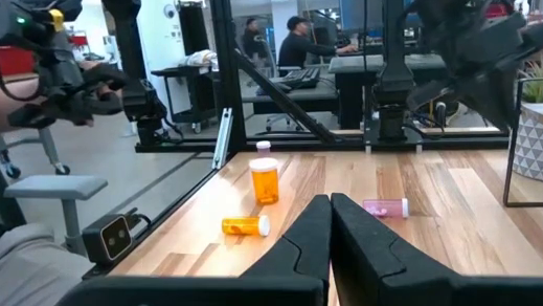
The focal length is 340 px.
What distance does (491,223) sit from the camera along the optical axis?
16.81 inches

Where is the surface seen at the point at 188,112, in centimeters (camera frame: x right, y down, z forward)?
(-107.3, -53.0, 456.2)

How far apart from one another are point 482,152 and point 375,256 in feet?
2.430

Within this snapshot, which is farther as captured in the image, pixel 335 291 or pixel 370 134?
pixel 370 134

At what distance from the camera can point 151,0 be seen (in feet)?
13.215

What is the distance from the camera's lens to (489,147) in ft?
2.254

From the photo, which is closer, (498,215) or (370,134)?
(498,215)

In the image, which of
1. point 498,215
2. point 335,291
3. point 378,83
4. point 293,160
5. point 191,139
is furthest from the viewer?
point 191,139

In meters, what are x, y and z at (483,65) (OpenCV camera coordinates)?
(0.252, -0.104, 0.381)

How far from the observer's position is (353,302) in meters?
0.076

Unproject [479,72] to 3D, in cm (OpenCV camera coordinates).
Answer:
(24.9, -9.6, 38.6)

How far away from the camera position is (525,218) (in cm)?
43.0

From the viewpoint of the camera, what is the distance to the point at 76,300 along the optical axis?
36 mm

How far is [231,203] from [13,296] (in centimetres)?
29.7

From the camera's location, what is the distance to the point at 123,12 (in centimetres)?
83.3

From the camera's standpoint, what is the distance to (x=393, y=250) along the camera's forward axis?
0.066 m

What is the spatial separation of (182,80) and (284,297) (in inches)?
183.39

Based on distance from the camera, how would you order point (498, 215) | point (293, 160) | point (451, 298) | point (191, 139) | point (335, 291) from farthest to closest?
point (191, 139) → point (293, 160) → point (498, 215) → point (335, 291) → point (451, 298)

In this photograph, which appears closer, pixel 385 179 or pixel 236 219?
pixel 236 219

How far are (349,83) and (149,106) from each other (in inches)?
25.26

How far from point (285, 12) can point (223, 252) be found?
3.725m

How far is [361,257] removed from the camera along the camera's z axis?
0.068 meters

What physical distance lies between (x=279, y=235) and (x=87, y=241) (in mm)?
232
